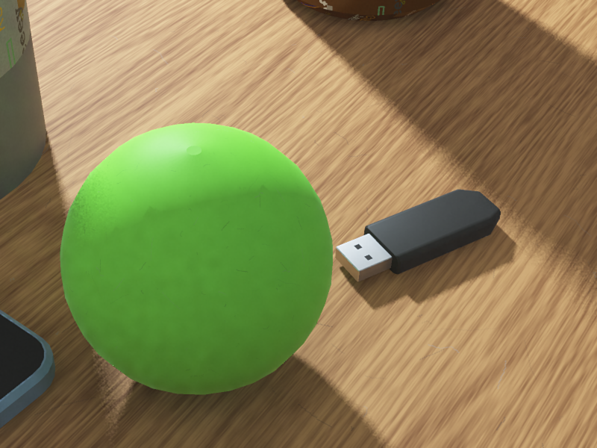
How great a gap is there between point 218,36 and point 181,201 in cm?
18.5

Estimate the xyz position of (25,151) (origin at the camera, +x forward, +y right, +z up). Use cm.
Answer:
(32.5, -8.6, 2.3)

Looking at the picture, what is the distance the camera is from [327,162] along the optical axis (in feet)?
1.12

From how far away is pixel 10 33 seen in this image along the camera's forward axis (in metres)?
0.30

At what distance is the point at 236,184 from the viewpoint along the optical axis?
0.755 feet

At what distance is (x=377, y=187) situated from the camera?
0.33 metres

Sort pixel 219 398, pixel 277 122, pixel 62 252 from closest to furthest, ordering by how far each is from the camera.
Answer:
1. pixel 62 252
2. pixel 219 398
3. pixel 277 122

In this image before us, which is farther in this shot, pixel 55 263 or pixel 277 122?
pixel 277 122

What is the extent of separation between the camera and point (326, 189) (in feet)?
1.09

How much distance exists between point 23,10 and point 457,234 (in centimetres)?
14.5

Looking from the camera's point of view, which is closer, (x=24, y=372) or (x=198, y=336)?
(x=198, y=336)

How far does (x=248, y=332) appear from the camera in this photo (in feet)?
0.76

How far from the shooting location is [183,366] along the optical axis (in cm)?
23.3

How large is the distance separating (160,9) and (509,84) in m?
0.14

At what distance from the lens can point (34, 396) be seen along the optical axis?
10.26 inches

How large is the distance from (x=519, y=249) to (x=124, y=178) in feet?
0.44

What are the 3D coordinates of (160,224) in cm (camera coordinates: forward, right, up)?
(22.4, -3.0, 0.0)
